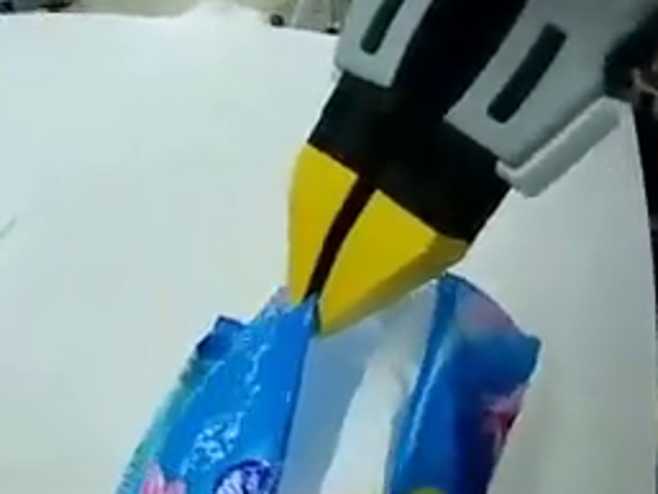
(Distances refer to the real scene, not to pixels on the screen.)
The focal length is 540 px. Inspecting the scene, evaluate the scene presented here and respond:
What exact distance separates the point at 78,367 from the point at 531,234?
14.77 inches

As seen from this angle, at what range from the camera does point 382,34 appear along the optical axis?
0.133 metres

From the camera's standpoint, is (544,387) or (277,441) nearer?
(277,441)

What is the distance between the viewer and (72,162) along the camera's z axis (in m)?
0.514

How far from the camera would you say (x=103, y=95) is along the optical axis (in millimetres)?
607

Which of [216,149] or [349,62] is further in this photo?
[216,149]

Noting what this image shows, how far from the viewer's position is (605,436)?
0.305m

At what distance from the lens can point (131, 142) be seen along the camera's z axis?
532mm

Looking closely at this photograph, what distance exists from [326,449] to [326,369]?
0.071 ft

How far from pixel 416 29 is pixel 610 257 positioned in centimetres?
37.0

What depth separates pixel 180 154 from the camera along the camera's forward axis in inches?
20.30

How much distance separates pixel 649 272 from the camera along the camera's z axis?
1.322 feet

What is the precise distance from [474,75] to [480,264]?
30.7cm

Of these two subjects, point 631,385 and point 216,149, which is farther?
point 216,149

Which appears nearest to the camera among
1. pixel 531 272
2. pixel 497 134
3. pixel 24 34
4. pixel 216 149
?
pixel 497 134

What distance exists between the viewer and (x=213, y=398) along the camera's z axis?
0.143m

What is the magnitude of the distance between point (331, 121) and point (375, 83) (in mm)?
16

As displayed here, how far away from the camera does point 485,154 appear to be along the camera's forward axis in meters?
0.115

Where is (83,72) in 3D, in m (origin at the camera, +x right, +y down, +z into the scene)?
(-0.340, -0.234, 0.655)

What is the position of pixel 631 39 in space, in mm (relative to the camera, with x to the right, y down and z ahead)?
(64, -45, 96)

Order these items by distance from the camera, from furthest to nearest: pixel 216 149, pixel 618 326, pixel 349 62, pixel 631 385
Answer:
1. pixel 216 149
2. pixel 618 326
3. pixel 631 385
4. pixel 349 62

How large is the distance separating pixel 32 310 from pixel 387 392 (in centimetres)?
35.1

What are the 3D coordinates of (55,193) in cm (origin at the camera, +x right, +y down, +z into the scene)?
(-27.0, -5.2, 47.9)
